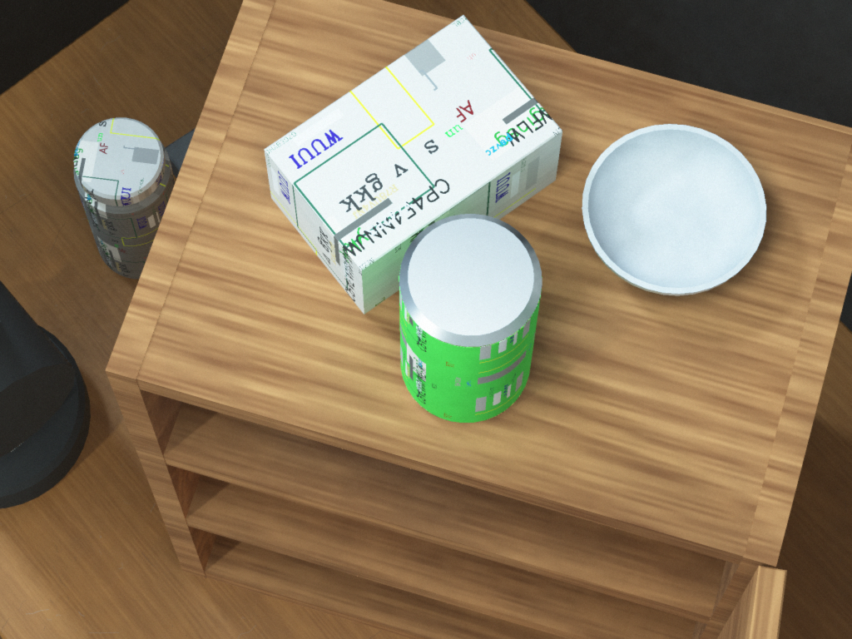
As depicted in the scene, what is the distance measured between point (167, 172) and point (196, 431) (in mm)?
282

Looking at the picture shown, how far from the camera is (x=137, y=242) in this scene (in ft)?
5.095

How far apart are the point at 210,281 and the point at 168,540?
1.383ft

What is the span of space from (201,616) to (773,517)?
1.734 ft

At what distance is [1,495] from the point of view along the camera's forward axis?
1.534 metres

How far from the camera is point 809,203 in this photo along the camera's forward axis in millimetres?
1193

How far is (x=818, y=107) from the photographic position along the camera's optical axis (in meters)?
1.664

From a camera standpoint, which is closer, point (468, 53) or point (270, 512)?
point (468, 53)

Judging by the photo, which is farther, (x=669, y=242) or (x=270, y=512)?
(x=270, y=512)

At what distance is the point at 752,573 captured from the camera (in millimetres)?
1147

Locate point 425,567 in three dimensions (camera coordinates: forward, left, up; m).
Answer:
(1.397, 0.000, -0.152)

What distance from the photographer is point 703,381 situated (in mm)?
1158

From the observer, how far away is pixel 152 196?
1.507m

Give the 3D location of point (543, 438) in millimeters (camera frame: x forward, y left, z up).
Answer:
(1147, -59, -60)

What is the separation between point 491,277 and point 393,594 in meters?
0.524

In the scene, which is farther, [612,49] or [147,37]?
[612,49]

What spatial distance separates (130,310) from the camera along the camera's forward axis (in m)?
1.169

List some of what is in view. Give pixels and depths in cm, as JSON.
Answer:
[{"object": "can", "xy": [468, 316], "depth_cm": 103.9}, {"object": "bowl", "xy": [674, 210], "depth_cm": 118.7}]
